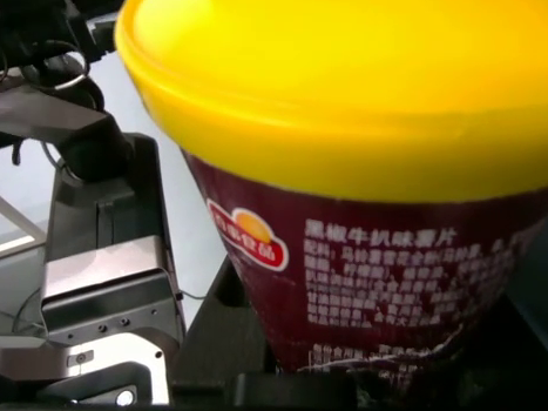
Q: From where the camera sits, does the point at (208, 334) lie nearer than the point at (113, 368)? (yes/no)
A: Yes
Q: Kindly provide the distance between the point at (25, 285) and the point at (113, 368). A rough figure will do. Answer in a sentence.
A: The direct distance between the point at (25, 285) and the point at (113, 368) works out to 54 inches.
Q: Distance of the point at (133, 150) from the lens? A rough figure will do. Answer in a sentence.
A: The scene depth at the point at (133, 150) is 23 inches.
Q: the depth at the point at (25, 285)? A rough figure will do. Answer in a sentence.
A: The camera's distance to the point at (25, 285) comes out to 61 inches.
Q: What's the camera's distance to the point at (32, 243)? A rough figure will do. Answer in a sentence.
A: The camera's distance to the point at (32, 243) comes out to 66 inches.
